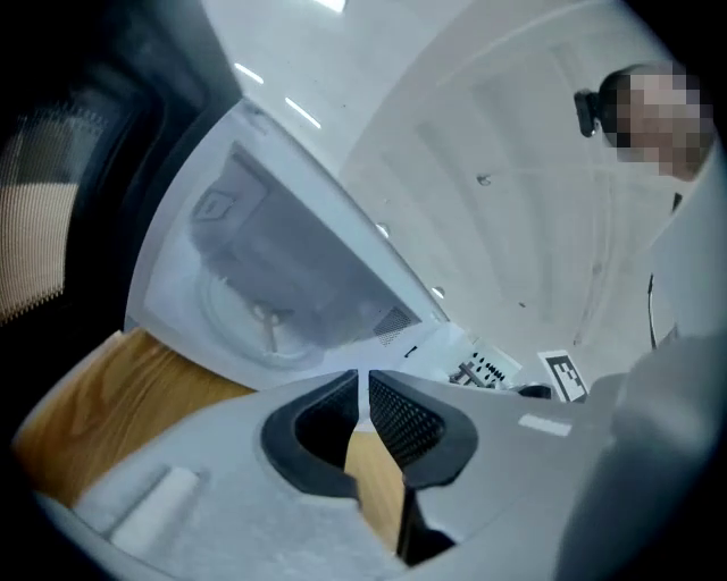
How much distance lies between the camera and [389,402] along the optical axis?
85 millimetres

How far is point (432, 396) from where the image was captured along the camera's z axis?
0.068m

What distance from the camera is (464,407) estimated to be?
0.056 m

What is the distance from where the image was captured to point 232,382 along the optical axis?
0.522 ft

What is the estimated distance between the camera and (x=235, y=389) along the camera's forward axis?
0.157m
